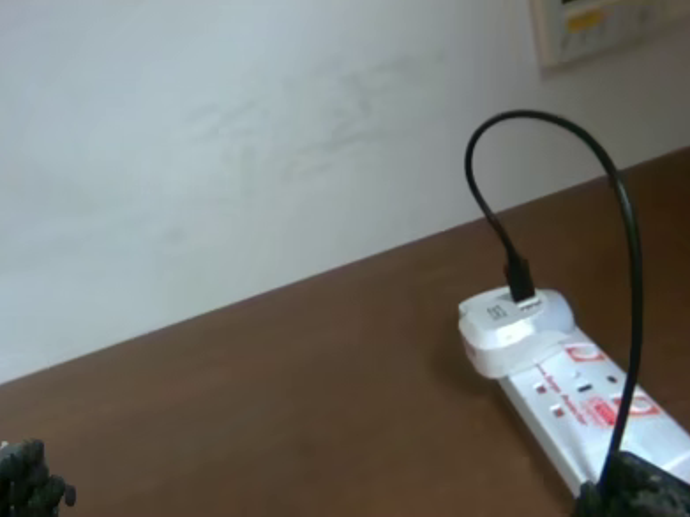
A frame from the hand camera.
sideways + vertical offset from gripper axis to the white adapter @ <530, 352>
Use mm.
129 millimetres right, 132 millimetres down
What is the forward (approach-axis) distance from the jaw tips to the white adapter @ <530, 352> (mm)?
239 millimetres
